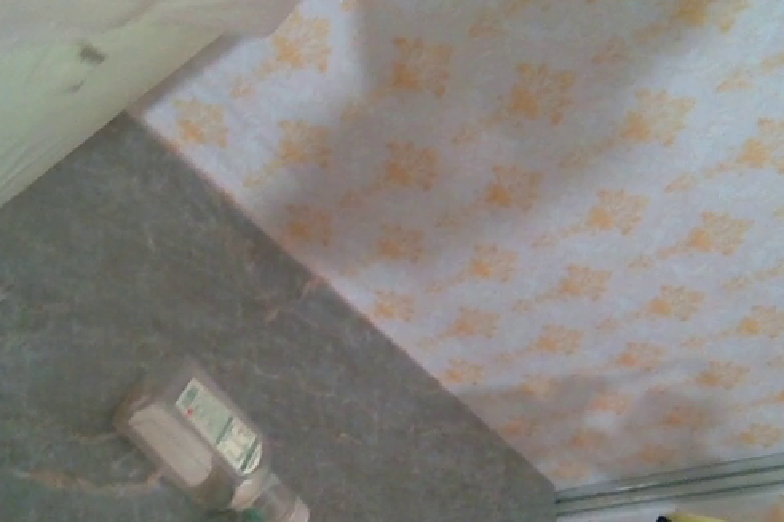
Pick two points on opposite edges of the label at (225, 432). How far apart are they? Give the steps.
Physical size ≈ 7.6 cm
Endpoints: (184, 391), (258, 464)
Apparent size = √((258 - 184)² + (464 - 391)²) = 104 px
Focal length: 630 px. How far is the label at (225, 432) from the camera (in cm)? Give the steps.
Depth = focal length · physical size / apparent size = 630 · 7.6 / 104 = 46.0 cm
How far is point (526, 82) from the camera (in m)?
0.481
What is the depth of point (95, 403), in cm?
43.3
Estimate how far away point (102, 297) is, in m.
0.465
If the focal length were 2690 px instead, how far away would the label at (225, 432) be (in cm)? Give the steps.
Depth = focal length · physical size / apparent size = 2690 · 7.6 / 104 = 196.6 cm
